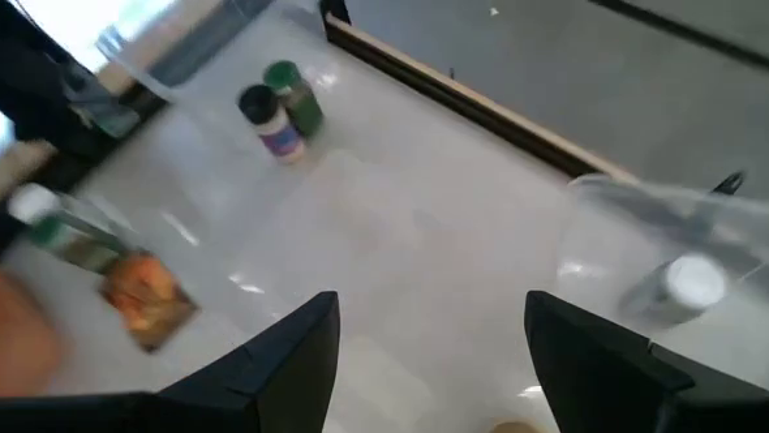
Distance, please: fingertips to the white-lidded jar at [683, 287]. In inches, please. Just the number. 13.3
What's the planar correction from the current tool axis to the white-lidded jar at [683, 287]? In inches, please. right by 9.0, down by 4.4
